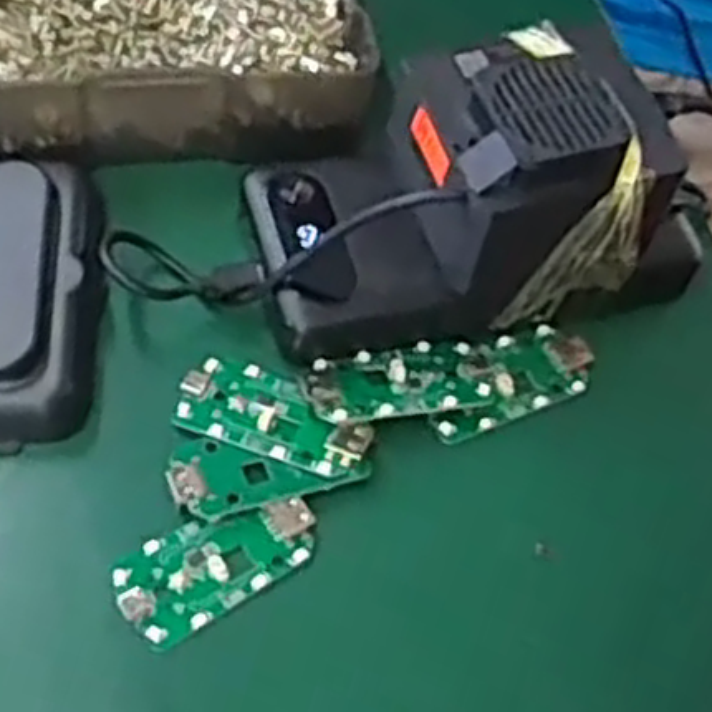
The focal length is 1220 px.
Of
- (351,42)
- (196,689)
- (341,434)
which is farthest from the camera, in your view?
(351,42)

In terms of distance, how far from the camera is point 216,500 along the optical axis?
37.9 centimetres

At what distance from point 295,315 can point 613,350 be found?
0.380 ft

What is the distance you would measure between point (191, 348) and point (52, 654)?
0.114m

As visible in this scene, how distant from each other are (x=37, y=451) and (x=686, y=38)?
43.0 cm

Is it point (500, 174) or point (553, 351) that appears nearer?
point (500, 174)

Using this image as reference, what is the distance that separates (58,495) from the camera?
381 mm

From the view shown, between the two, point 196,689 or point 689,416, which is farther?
point 689,416

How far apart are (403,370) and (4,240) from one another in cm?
13.8

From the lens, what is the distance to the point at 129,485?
38.4 cm

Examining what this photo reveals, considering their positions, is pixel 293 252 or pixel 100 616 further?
pixel 293 252

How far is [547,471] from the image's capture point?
1.344ft

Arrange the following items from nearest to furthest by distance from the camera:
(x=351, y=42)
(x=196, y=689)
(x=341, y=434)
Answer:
(x=196, y=689)
(x=341, y=434)
(x=351, y=42)

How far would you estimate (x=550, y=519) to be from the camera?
401 mm

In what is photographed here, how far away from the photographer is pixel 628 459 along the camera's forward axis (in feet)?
1.364

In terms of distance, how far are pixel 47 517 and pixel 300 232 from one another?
127 mm

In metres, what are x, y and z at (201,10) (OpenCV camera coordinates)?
(-0.060, -0.134, 0.479)

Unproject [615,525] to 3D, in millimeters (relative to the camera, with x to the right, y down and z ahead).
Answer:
(86, 56, 403)

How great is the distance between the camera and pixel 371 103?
45.2cm

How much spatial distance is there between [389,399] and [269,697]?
0.104 metres

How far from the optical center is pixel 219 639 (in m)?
0.363

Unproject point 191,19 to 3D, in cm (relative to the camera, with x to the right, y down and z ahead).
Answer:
(-6.4, -13.1, 47.8)

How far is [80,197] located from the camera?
1.389 feet
